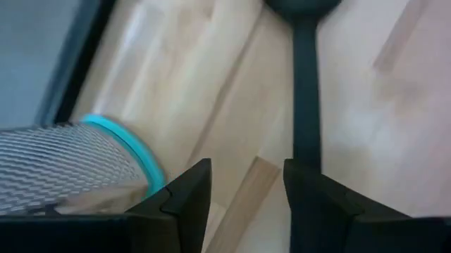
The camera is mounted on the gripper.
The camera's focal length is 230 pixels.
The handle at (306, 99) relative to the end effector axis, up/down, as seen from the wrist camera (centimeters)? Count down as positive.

-1.9

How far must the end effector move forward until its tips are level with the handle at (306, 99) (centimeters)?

6.6

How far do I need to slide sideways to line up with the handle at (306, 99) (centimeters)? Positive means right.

4.7

